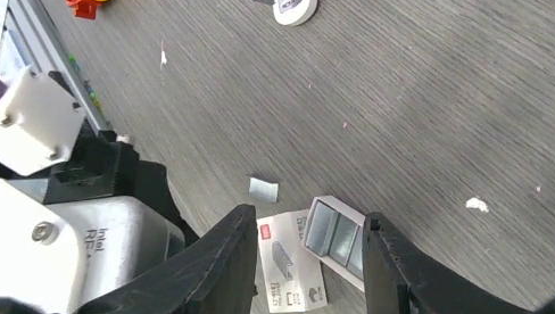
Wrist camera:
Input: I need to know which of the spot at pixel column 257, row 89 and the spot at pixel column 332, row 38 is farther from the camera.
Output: spot at pixel column 257, row 89
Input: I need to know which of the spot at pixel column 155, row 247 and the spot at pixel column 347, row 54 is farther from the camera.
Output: spot at pixel column 347, row 54
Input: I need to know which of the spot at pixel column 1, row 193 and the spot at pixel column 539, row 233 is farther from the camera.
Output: spot at pixel column 539, row 233
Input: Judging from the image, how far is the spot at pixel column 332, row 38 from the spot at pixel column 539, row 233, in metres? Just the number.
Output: 0.144
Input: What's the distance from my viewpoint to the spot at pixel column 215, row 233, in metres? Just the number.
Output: 0.118
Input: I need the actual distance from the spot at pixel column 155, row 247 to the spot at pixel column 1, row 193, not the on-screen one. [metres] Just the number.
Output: 0.040
